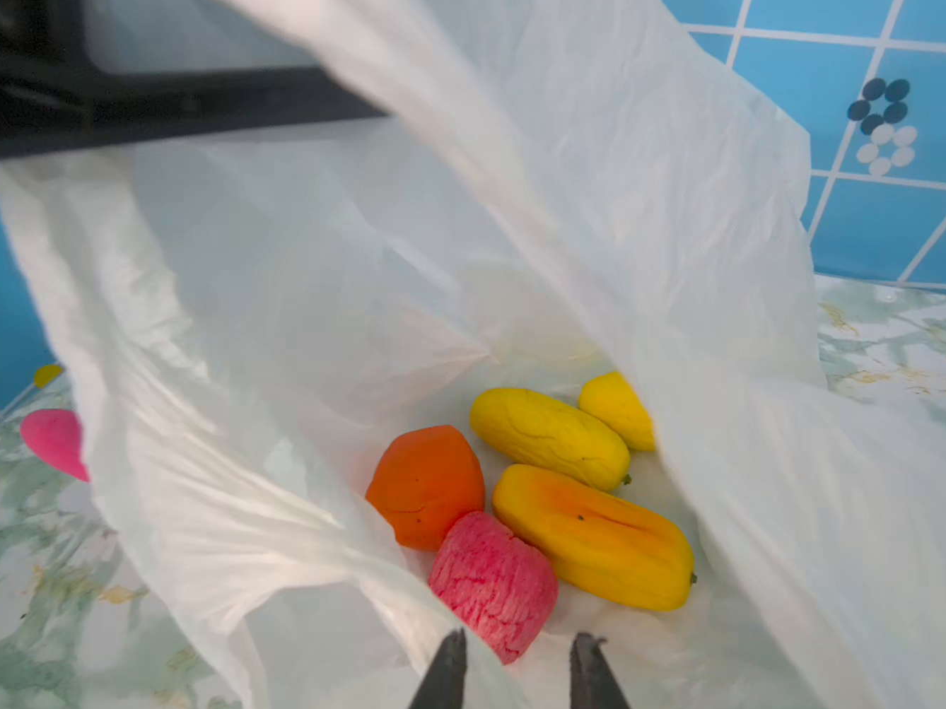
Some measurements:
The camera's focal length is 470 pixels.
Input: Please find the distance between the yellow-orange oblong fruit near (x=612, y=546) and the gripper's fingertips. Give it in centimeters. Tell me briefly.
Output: From the fingertips, the distance to the yellow-orange oblong fruit near (x=612, y=546) comes to 17.5 cm.
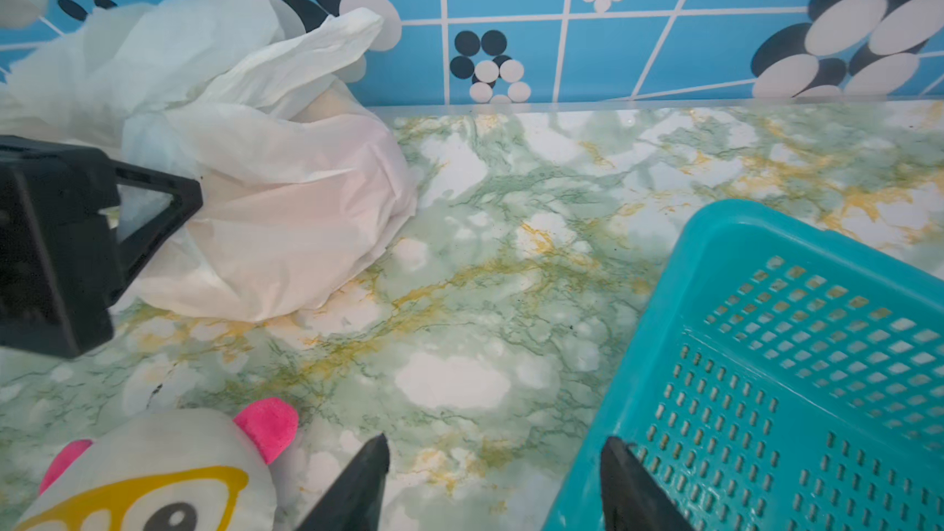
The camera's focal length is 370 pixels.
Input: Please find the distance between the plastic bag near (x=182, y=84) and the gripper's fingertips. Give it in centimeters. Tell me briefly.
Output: From the fingertips, the distance to the plastic bag near (x=182, y=84) comes to 24.7 cm.
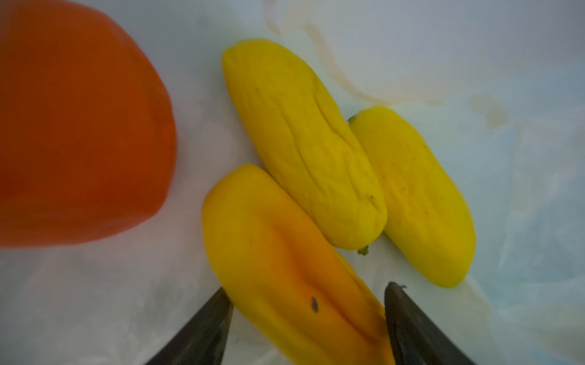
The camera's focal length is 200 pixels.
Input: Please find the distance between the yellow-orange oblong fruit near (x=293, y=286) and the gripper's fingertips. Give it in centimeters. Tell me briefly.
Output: From the fingertips, the distance to the yellow-orange oblong fruit near (x=293, y=286) comes to 1.5 cm.
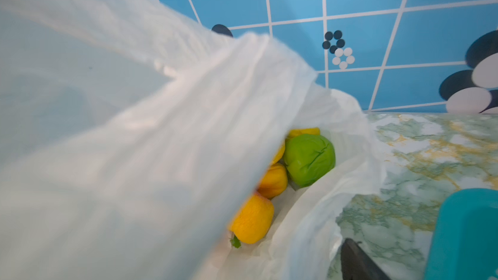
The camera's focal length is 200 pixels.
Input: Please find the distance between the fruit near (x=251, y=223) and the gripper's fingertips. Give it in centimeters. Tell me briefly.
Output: From the fingertips, the distance to the fruit near (x=251, y=223) comes to 14.8 cm.
